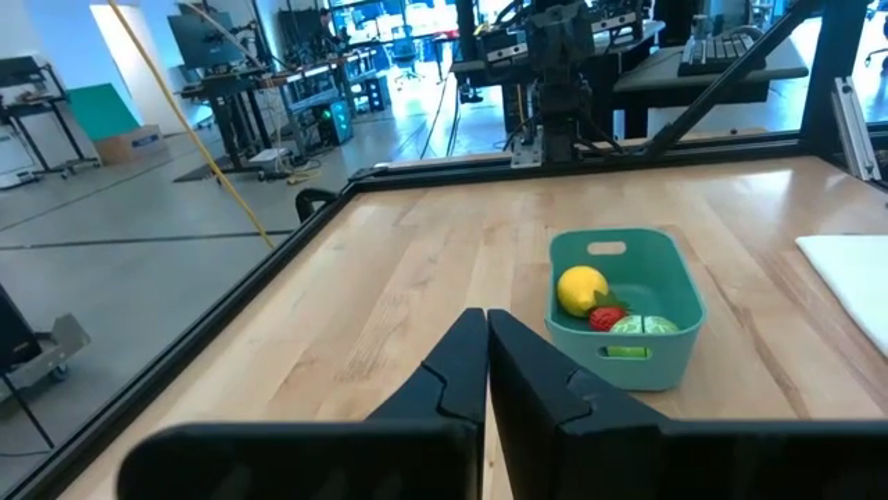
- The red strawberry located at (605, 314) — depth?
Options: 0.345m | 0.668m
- 0.345m
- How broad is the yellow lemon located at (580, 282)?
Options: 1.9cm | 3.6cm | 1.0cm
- 3.6cm
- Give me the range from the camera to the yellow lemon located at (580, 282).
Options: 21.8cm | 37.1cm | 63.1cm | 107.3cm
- 37.1cm
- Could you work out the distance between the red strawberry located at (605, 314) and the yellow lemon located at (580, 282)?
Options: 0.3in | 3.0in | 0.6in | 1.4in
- 1.4in
